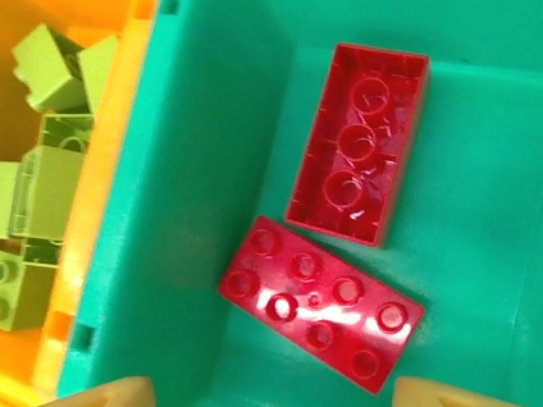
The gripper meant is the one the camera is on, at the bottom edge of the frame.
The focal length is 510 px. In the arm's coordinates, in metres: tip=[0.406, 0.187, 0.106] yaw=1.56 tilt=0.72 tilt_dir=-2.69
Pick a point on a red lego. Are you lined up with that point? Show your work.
Red lego: at (354, 323)
Spot straight below the gripper: (355, 360)
Error right in the picture ~ 0.000 m
Error up in the picture ~ 0.012 m
Picture right, in the arm's axes = (cos(yaw), sin(yaw)) = (cos(1.56), sin(1.56)) = (0.011, 1.000)
Picture up, in the arm's axes = (-sin(yaw), cos(yaw)) = (-1.000, 0.011)
Move = error right * picture right + error up * picture up = 0.000 * (0.011, 1.000) + 0.012 * (-1.000, 0.011) = (-0.012, 0.000) m
New position = tip + move = (0.406, 0.187) + (-0.012, 0.000) = (0.394, 0.187) m
Distance to move = sqrt((-0.012)**2 + 0.000**2) = 0.012 m
Lined up (within 0.02 m)? 0.012 < 0.02, so yes
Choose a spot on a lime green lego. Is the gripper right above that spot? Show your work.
Lime green lego: at (4, 293)
Spot straight below the gripper: (355, 360)
Error right in the picture ~ -0.147 m
Error up in the picture ~ 0.022 m
Picture right, in the arm's axes = (cos(yaw), sin(yaw)) = (cos(1.56), sin(1.56)) = (0.011, 1.000)
Picture up, in the arm's axes = (-sin(yaw), cos(yaw)) = (-1.000, 0.011)
Move = error right * picture right + error up * picture up = -0.147 * (0.011, 1.000) + 0.022 * (-1.000, 0.011) = (-0.024, -0.147) m
New position = tip + move = (0.406, 0.187) + (-0.024, -0.147) = (0.382, 0.040) m
Distance to move = sqrt((-0.024)**2 + (-0.147)**2) = 0.149 m
Lined up (within 0.02 m)? 0.149 >= 0.02, so no
